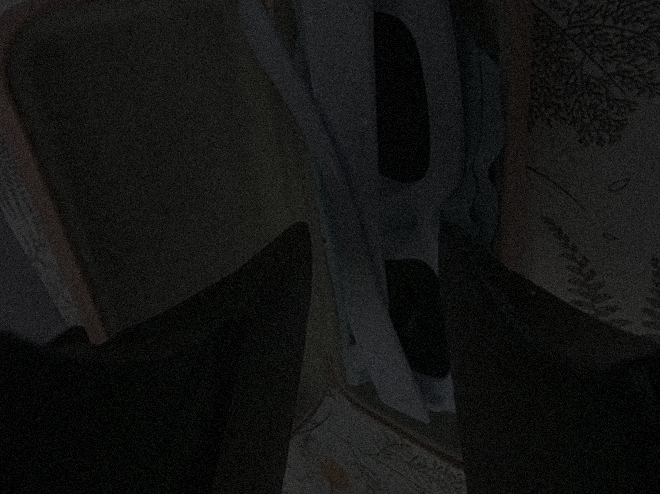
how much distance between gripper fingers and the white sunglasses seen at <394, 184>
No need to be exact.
About 2 centimeters.
